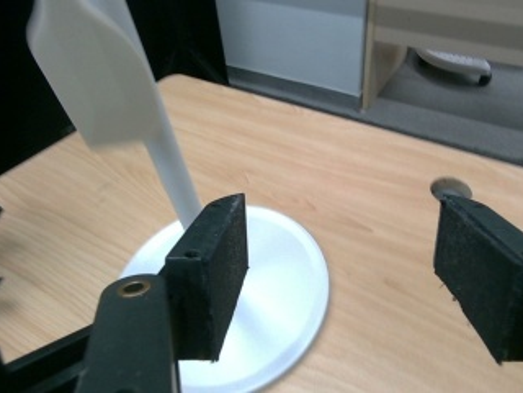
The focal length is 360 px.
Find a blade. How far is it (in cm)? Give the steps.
Location: (89, 69)
Opposite edges: (76, 127), (159, 96)
Span in the image = sqrt((159 - 76)**2 + (127 - 96)**2) = 89 px
Real span ~ 4.4 cm
Depth = focal length * real span / span in the image = 360 * 4.4 / 89 = 17.8 cm
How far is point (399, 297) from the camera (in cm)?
33.9
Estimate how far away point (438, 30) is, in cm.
132.6
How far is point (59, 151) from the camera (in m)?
0.521
